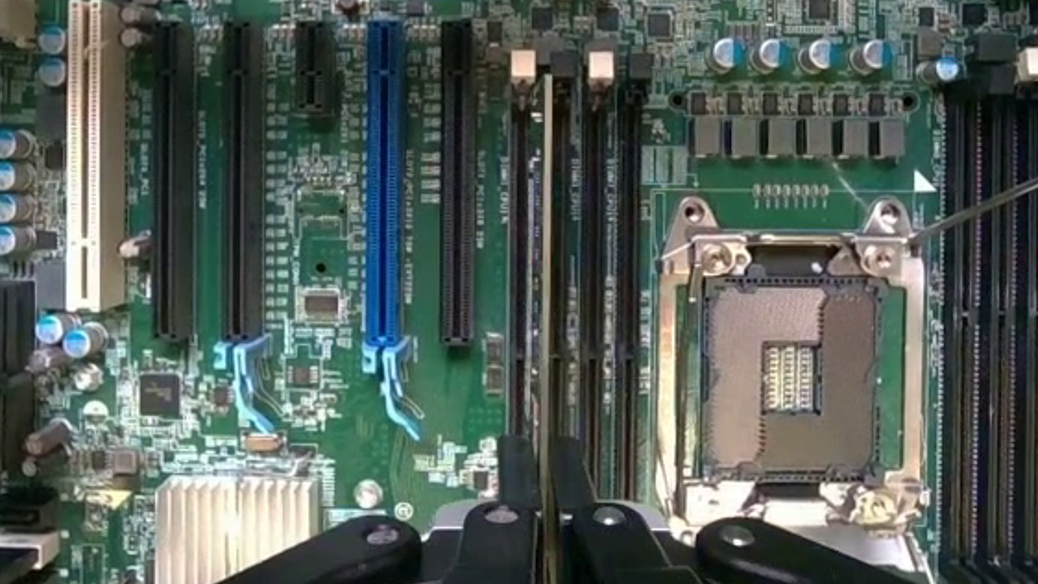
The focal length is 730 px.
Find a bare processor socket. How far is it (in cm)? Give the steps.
Pixel: (793, 374)
Endpoints: (660, 364), (922, 364)
Span in the image = 922 - 660 = 262 px
Physical span ~ 7.6 cm
Depth = focal length * physical span / span in the image = 730 * 7.6 / 262 = 21.2 cm
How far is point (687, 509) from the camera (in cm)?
20.5
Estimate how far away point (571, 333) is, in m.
0.208
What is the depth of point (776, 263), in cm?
20.8
